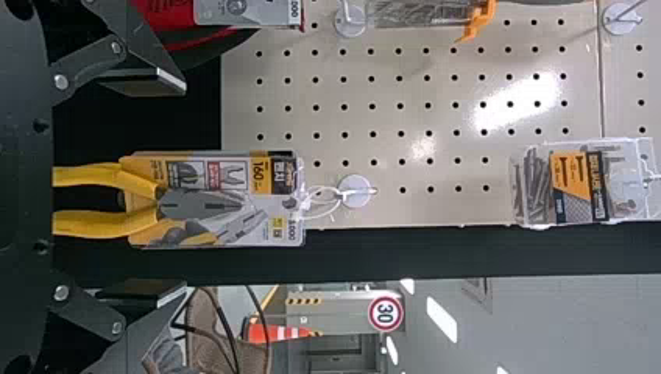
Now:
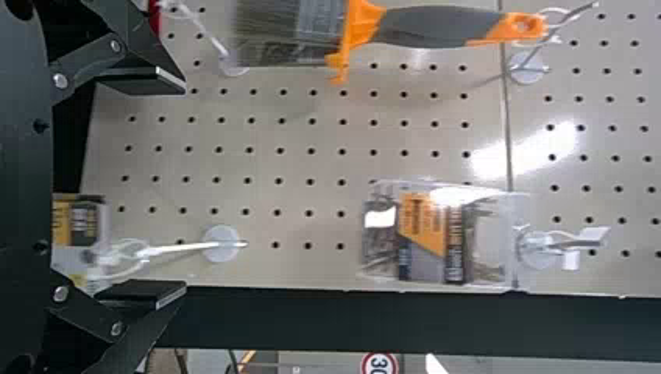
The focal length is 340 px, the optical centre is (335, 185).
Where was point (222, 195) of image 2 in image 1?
[351, 148]
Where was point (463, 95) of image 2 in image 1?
[562, 48]
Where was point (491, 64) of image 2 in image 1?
[588, 17]
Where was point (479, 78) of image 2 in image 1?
[576, 31]
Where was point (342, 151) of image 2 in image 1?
[455, 105]
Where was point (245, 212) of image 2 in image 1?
[373, 163]
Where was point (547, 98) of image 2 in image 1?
[638, 48]
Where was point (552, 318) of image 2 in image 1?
[632, 242]
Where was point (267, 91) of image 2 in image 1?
[383, 50]
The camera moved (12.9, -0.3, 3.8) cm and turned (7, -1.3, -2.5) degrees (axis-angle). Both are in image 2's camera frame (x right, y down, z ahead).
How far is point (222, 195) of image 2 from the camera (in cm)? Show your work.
Match in image 1: (351, 148)
Lens distortion: small
Corrected for the turn = (351, 148) rotated by (-7, 1.3, 2.5) degrees = (359, 191)
Disparity in x = 359 - 222 = 137 px
Pixels from centre = 359 - 335 = 24 px
Depth = (focal length × move right - pixels from centre × move ahead) / disparity = (340 × 12.9 - 24 × 3.8) / 137 = (4386 - 91.2) / 137 = 4294.8 / 137 = 31.3 cm
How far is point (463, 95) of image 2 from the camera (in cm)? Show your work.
Match in image 1: (562, 48)
Lens distortion: small
Corrected for the turn = (562, 48) rotated by (-7, 1.3, 2.5) degrees = (569, 102)
Disparity in x = 569 - 463 = 106 px
Pixels from centre = 569 - 335 = 234 px
Depth = (focal length × move right - pixels from centre × move ahead) / disparity = (340 × 12.9 - 234 × 3.8) / 106 = (4386 - 889.2) / 106 = 3496.8 / 106 = 33.0 cm
